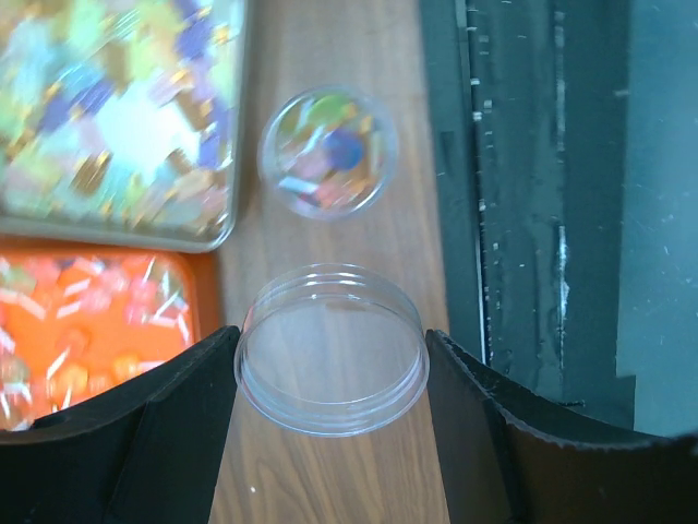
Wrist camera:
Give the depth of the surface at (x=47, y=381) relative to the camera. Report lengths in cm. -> 33.9
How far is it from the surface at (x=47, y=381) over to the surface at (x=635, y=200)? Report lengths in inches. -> 19.2
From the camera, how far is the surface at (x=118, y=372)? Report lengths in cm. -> 34.3
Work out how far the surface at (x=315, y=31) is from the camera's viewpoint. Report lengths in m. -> 0.288
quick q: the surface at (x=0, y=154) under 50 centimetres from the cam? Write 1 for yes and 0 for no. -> 1
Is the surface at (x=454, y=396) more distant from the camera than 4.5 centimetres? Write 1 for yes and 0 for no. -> 1
